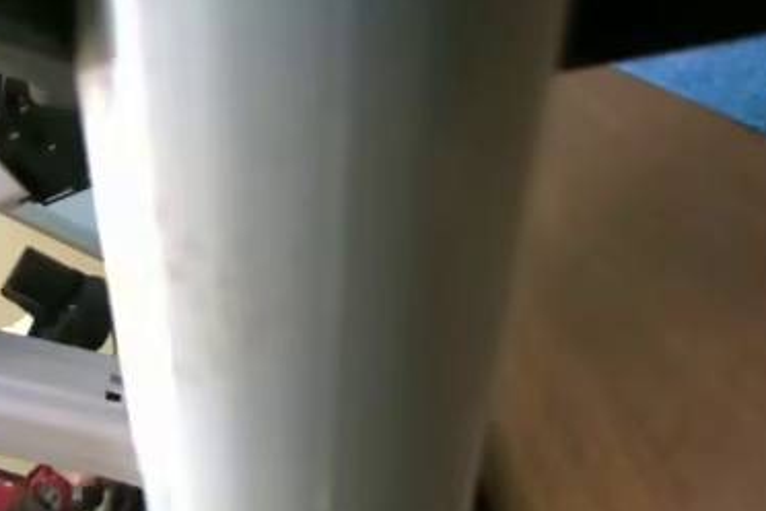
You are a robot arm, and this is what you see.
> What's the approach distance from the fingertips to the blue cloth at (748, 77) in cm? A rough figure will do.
31 centimetres.
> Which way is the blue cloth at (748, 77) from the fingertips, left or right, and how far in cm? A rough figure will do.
25 centimetres right.
